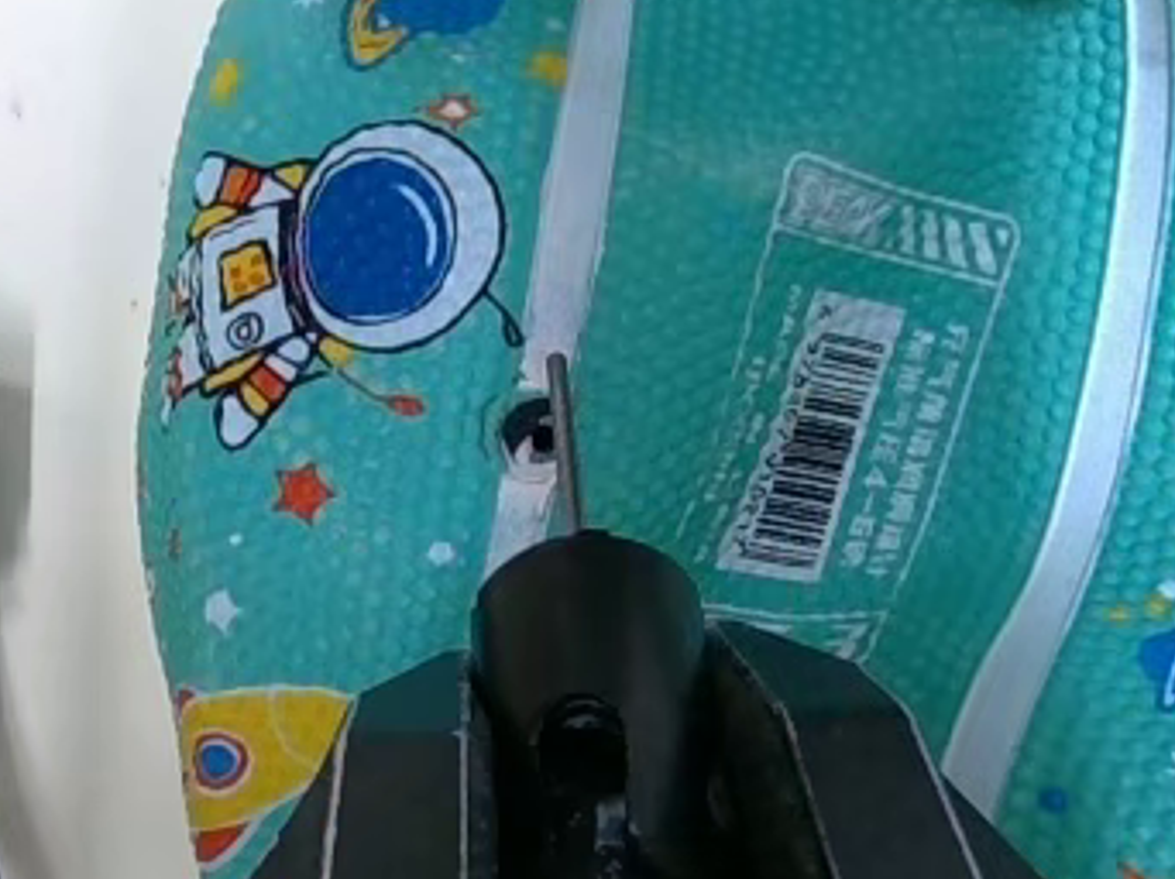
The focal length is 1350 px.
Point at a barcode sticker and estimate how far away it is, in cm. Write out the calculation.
Location: (788, 513)
Opposite edges: (765, 575), (855, 301)
Apparent span = sqrt((855 - 765)^2 + (575 - 301)^2) = 288 px
True span: about 2.6 cm
Distance = focal length * true span / apparent span = 1350 * 2.6 / 288 = 12.2 cm
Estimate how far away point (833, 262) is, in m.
0.119
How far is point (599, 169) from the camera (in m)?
0.117
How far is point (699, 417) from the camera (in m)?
0.118
